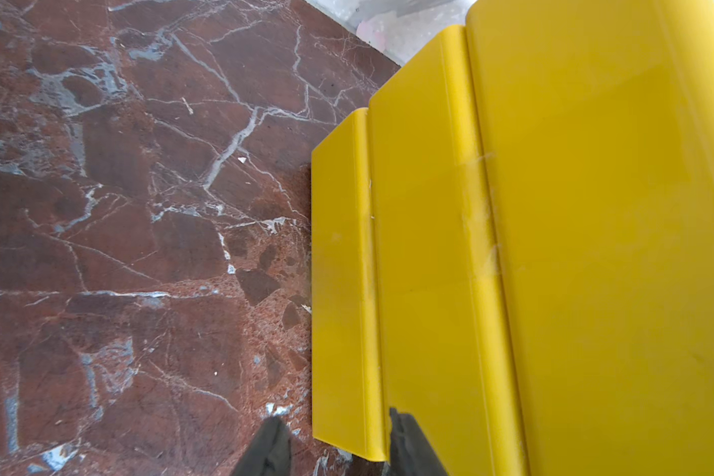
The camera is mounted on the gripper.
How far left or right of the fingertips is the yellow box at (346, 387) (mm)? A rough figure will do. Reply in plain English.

My estimate is 5 millimetres to the right.

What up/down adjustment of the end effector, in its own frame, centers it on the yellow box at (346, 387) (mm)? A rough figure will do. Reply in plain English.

Shift 74 millimetres down.

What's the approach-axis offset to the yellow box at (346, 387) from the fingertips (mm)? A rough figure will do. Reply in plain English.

79 millimetres in the pointing direction.

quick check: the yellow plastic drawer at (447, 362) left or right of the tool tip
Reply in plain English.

Looks like right.

